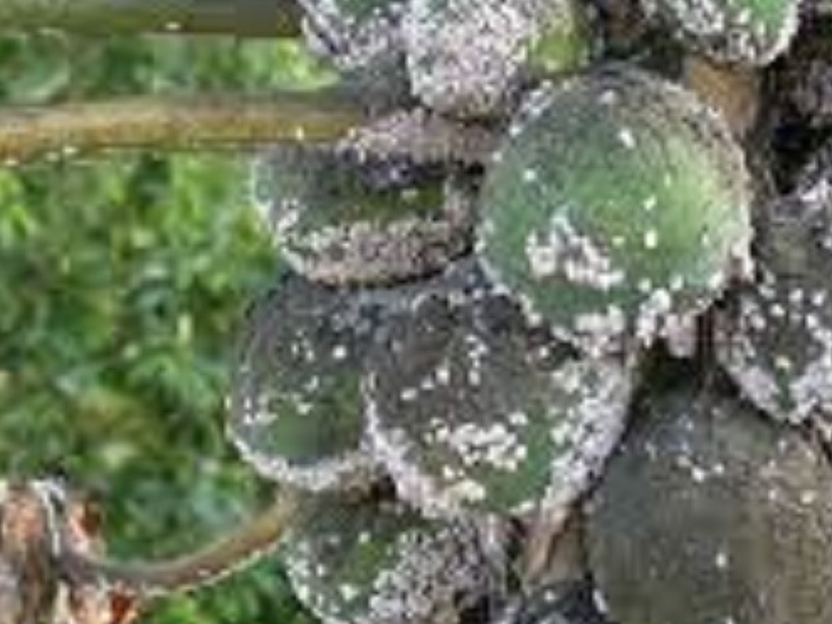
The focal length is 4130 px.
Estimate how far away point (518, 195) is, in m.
1.733
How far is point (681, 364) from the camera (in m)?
1.808
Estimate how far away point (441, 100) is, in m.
1.807
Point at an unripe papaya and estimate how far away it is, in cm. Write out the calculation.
Pixel: (616, 209)
Edge pixels: (511, 293), (720, 121)
Size in the image = √((720 - 511)² + (293 - 121)²) = 271 px
True size ≈ 11.3 cm
Distance = focal length × true size / size in the image = 4130 × 11.3 / 271 = 172.2 cm
